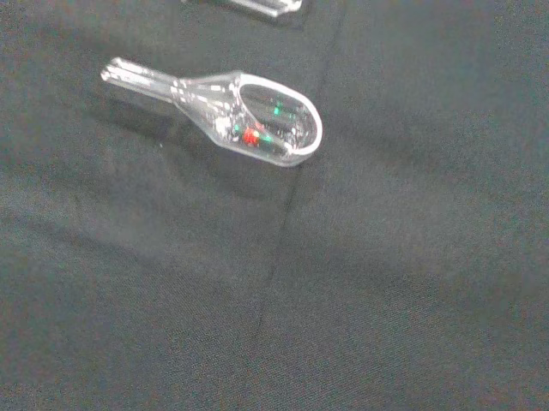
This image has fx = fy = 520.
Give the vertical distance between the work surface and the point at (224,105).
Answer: Approximately 1.9 cm.
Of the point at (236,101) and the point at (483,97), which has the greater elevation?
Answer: The point at (236,101).
